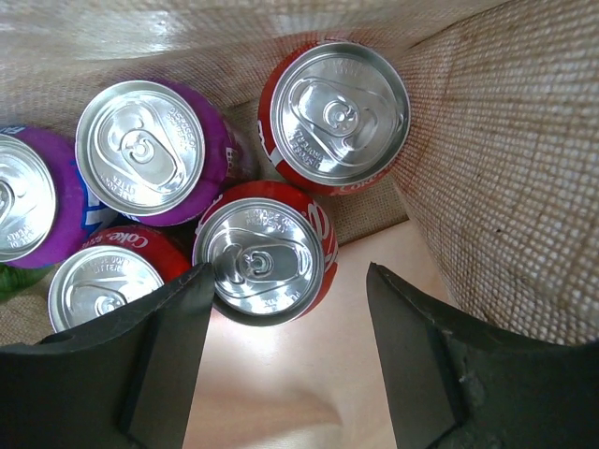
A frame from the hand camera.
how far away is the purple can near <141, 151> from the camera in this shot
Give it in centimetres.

Looks like 14.7 cm.

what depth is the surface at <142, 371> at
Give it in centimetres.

The depth is 8.3 cm.

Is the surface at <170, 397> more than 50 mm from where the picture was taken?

yep

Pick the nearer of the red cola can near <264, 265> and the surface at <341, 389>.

Should be the red cola can near <264, 265>.

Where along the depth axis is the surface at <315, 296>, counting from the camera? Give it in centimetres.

Its depth is about 15.0 cm.

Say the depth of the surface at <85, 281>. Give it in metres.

It's about 0.151 m away.

